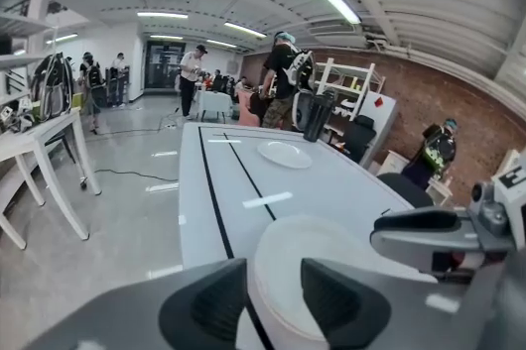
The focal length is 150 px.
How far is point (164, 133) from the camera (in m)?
2.170
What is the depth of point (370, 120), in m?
2.117
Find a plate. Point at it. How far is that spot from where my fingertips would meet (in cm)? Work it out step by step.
Where the fingertips would meet: at (283, 253), depth ~ 11.0 cm
Plate: at (280, 153), depth ~ 41.4 cm
Ahead = object depth - fingertip depth = 41.4 - 11.0 = 30.4 cm
Right of the fingertips ~ 1.3 cm
Down from the fingertips ~ -14.3 cm
Distance = sqrt(ahead**2 + right**2 + down**2) = sqrt(30.4**2 + 1.3**2 + (-14.3)**2) = 33.6 cm
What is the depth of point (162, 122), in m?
2.537
